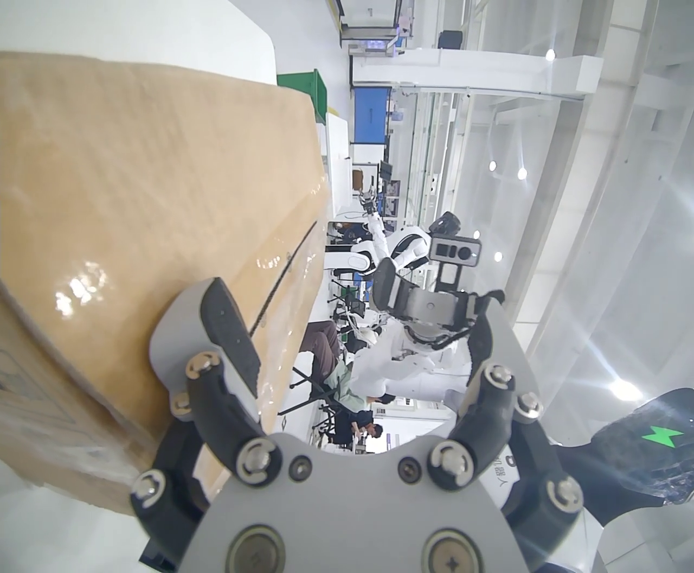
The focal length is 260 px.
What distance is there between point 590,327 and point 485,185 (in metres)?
3.638

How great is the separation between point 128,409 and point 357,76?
5.859 meters

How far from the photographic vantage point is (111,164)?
0.071 m

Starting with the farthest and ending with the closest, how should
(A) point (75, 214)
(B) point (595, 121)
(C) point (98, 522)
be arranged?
(B) point (595, 121)
(C) point (98, 522)
(A) point (75, 214)

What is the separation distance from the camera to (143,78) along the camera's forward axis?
7.8 cm

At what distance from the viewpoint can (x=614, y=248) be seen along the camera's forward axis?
3.955 meters

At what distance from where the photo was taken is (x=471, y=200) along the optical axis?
619.0 centimetres

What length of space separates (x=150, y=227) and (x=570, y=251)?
6.126m

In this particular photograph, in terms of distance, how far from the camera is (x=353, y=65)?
4485 millimetres

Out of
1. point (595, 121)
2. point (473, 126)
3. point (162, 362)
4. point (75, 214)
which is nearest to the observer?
point (75, 214)

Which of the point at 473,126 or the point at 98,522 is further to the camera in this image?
the point at 473,126

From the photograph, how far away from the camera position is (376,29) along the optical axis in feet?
12.879

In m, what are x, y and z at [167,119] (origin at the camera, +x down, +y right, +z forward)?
(-0.061, -0.068, 0.090)

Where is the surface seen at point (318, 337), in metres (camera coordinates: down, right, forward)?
(0.467, -0.320, 2.377)

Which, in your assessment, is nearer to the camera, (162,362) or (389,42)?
(162,362)

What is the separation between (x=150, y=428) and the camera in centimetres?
8.3

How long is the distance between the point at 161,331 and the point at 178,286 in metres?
0.020

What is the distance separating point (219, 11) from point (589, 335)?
6.160 m

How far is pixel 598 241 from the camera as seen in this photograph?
419.4cm

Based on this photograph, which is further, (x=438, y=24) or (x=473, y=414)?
(x=438, y=24)

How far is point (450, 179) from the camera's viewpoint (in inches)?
237.99

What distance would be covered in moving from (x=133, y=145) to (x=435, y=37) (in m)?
6.401

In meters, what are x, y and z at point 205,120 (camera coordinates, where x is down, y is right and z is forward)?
(-0.072, -0.064, 0.108)
